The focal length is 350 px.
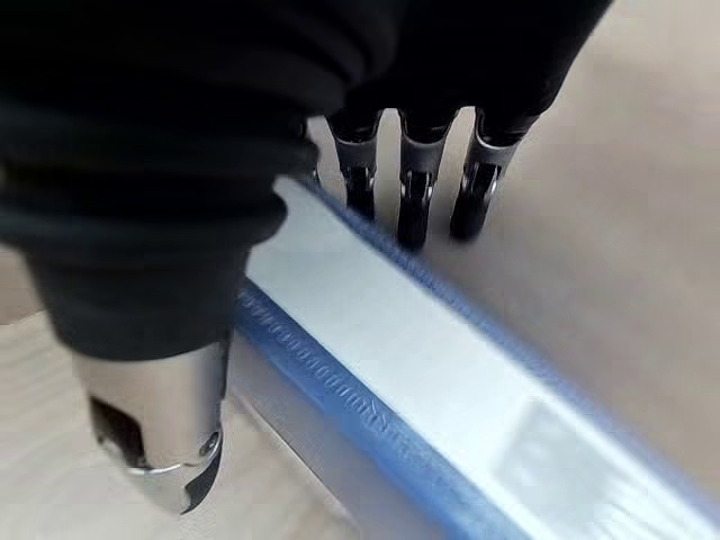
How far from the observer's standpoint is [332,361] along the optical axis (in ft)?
0.289

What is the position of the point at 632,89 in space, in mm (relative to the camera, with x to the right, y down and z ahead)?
(121, -83, 147)

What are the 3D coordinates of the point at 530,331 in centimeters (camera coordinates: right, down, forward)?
(9.1, 2.2, 17.1)

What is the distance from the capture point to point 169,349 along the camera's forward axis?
0.065 meters

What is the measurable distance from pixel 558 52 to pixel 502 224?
4.33 inches

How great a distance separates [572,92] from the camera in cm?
15.4

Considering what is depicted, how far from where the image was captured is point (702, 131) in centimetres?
13.9

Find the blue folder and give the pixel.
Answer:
(394, 383)

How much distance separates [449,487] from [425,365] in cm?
2.7

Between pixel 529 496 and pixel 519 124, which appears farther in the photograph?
pixel 519 124

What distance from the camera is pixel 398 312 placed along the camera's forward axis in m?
0.097

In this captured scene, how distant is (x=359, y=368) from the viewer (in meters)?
0.087

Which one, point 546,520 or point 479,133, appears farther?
point 479,133

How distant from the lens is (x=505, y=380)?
8.7cm

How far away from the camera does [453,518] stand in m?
0.072

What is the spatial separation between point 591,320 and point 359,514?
0.434ft

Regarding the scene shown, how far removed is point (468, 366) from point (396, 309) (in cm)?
2.3

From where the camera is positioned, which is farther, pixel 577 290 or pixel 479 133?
pixel 577 290
